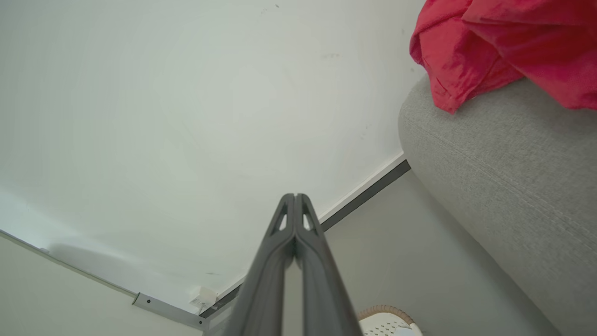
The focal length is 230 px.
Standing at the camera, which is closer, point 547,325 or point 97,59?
point 547,325

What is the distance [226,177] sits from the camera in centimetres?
71.5

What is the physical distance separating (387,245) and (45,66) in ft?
3.241

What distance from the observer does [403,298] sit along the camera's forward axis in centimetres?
51.7

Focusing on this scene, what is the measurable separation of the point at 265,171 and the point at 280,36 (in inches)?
14.24

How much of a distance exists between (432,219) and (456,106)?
1.344 ft

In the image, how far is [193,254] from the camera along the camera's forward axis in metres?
0.892

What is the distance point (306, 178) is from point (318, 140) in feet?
0.430

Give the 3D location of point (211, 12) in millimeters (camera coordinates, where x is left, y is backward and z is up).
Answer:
(192, -493, 381)

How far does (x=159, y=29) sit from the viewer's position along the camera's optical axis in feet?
1.650

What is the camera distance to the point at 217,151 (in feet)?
2.193

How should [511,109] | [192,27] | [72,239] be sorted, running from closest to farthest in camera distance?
[511,109], [192,27], [72,239]

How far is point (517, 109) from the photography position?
206 mm

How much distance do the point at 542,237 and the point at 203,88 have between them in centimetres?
66.0

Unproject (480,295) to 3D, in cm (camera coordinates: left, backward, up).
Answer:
(-34.1, -41.5, -20.5)

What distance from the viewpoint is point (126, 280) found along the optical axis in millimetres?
957

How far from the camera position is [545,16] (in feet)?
0.445

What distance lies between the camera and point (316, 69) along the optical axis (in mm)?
565

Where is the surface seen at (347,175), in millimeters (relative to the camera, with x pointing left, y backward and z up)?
(-156, -736, 34)

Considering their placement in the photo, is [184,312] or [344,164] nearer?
[344,164]

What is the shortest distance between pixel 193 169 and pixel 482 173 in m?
0.689

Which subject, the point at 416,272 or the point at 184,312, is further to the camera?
the point at 184,312

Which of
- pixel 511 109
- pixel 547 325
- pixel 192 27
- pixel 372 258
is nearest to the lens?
pixel 511 109
